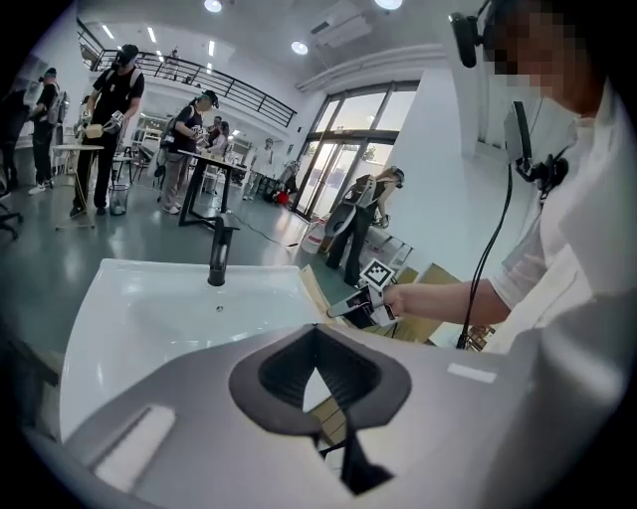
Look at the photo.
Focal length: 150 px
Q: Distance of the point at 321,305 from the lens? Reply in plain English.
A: The depth is 1.3 ft.
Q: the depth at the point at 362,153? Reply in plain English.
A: 9.5 ft.
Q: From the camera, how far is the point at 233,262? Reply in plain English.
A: Close to 4.0 ft.
